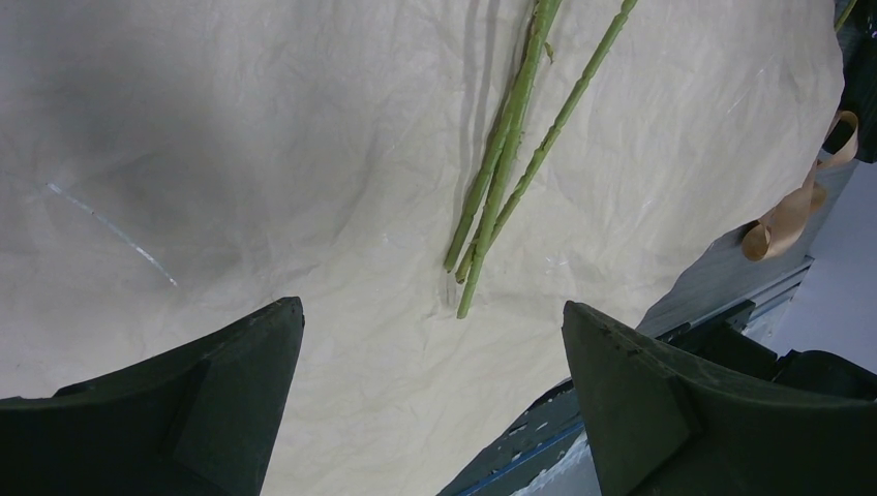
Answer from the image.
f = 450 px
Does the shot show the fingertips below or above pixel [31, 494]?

Above.

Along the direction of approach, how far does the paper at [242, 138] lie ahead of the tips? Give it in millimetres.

36 mm.

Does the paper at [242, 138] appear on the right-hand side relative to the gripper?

No.

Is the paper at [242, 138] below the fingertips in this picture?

No.

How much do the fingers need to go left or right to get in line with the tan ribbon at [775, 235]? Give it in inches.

12.6 in right.

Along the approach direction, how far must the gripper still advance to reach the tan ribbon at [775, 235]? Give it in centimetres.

19.4 cm.

